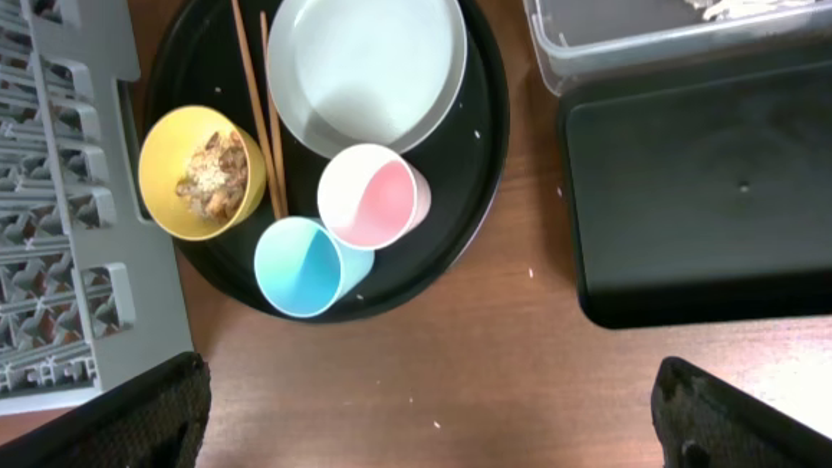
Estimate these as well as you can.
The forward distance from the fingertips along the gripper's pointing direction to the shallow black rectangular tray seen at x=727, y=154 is 27.1 cm.
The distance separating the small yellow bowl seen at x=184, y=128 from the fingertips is 43.2 cm.
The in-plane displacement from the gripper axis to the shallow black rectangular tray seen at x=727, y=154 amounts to 22.8 cm to the right and 3.8 cm down.
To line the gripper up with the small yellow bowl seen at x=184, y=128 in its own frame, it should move 23.4 cm to the left and 4.3 cm down.
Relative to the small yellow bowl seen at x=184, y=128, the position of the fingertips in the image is lower.
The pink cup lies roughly 28.5 cm from the fingertips.
